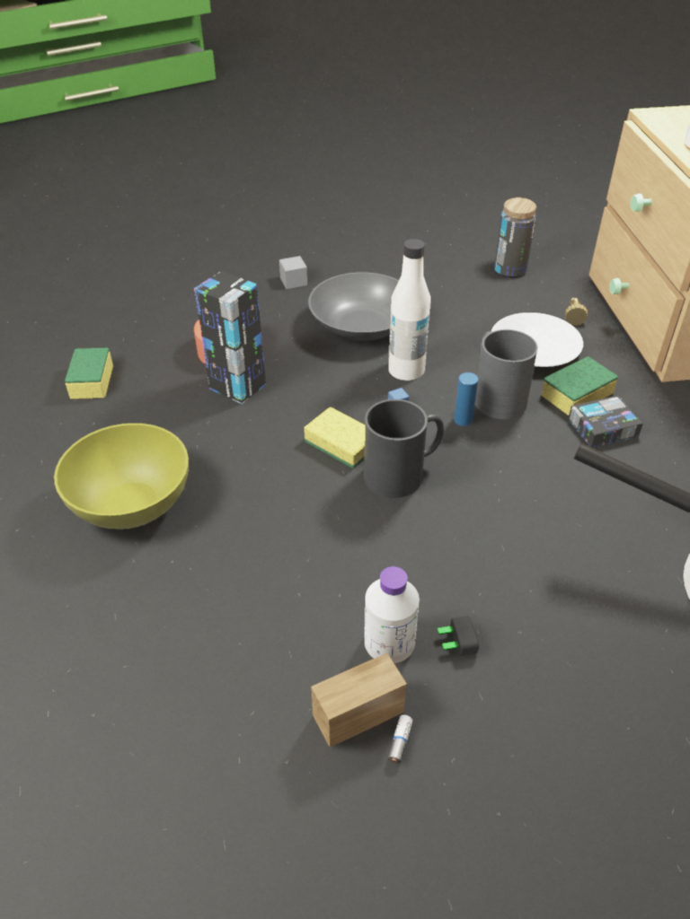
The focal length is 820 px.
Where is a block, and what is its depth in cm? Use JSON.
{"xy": [358, 699], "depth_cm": 86.6}
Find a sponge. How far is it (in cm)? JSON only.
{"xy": [337, 437], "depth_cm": 120.7}
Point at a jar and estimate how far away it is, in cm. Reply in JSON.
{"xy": [515, 237], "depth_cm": 151.2}
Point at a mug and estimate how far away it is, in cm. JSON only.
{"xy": [505, 376], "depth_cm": 122.2}
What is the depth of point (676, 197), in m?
1.221
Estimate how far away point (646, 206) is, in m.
1.316
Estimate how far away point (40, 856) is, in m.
0.810
